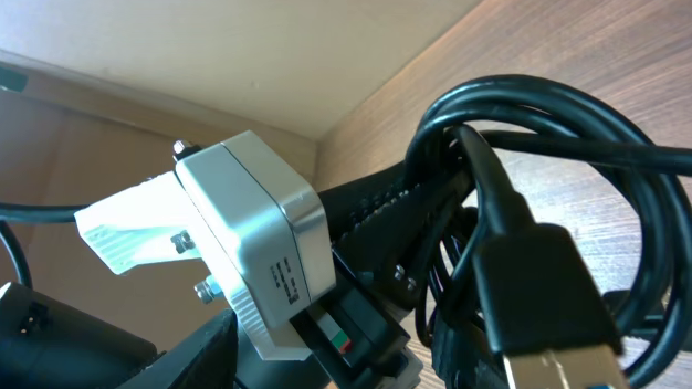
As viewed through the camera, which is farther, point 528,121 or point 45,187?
point 45,187

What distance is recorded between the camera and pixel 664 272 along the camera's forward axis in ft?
0.313

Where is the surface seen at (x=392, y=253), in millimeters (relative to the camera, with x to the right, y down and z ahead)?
(18, 23, 139)

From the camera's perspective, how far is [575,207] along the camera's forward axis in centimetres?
35.7

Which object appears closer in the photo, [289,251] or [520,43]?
[289,251]

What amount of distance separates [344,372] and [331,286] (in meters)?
0.031

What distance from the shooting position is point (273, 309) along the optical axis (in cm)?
10.2

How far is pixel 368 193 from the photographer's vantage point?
0.158 meters

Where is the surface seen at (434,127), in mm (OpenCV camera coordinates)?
(33, -25, 134)

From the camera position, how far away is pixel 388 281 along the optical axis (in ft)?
0.453

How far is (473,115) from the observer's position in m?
0.121

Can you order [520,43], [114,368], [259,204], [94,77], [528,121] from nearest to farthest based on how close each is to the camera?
[259,204] < [528,121] < [114,368] < [520,43] < [94,77]

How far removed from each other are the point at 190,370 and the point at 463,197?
0.137 metres

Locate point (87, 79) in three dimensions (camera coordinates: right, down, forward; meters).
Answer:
(-0.605, -0.271, 0.827)

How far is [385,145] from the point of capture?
0.720m

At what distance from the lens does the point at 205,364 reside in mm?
70

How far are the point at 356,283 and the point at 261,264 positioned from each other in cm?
5.3

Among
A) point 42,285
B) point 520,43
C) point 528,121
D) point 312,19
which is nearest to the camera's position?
point 528,121

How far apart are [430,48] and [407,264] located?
0.584 m

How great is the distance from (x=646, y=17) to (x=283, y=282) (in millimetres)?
427

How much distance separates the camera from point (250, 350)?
5.56 inches

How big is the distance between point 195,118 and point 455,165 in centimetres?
90.1

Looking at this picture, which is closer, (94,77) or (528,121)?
(528,121)
